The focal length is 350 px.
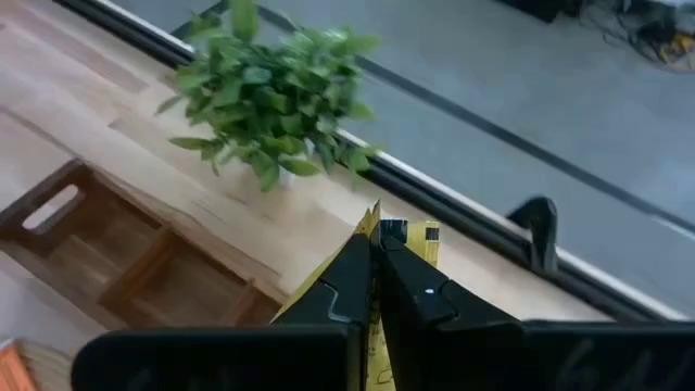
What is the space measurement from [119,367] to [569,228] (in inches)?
64.50

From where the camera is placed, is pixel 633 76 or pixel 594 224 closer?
pixel 594 224

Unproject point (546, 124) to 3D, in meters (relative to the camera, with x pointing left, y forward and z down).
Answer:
(-0.951, 1.652, -0.331)

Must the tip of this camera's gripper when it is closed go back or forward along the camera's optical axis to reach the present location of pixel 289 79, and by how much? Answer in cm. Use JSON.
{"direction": "forward", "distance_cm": 13.0}

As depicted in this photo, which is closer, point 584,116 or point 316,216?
point 316,216

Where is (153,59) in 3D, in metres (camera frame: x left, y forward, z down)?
(0.219, 0.401, -0.155)

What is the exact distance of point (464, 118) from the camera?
159.1 cm

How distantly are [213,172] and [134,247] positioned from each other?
3.74 inches

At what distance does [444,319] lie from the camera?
6.0 centimetres

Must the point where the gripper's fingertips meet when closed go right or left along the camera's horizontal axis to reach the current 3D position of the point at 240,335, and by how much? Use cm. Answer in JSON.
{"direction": "left", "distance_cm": 2.1}

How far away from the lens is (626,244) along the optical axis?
1.391 meters

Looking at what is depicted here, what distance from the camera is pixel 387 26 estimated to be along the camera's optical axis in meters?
1.846

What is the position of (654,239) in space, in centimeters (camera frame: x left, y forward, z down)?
(-126.0, 142.1, 18.3)

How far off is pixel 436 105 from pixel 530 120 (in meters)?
0.463

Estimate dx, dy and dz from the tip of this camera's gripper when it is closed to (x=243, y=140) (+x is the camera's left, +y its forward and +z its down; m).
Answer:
(0.082, 0.138, -0.056)

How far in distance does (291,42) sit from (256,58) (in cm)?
2.5

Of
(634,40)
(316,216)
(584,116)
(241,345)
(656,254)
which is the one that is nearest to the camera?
(241,345)

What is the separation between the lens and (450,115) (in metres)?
1.585

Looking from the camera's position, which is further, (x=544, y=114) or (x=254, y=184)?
(x=544, y=114)

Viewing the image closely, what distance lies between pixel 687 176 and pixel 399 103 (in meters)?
1.388

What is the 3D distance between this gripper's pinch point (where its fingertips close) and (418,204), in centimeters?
24.8

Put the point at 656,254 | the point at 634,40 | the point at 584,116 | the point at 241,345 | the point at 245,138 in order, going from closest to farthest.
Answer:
the point at 241,345 → the point at 245,138 → the point at 656,254 → the point at 584,116 → the point at 634,40

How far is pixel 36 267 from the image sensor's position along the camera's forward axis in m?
0.240

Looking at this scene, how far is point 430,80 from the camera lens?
1.681 m

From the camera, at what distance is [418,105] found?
62.57 inches

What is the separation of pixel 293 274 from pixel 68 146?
0.812ft

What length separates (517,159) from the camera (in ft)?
4.985
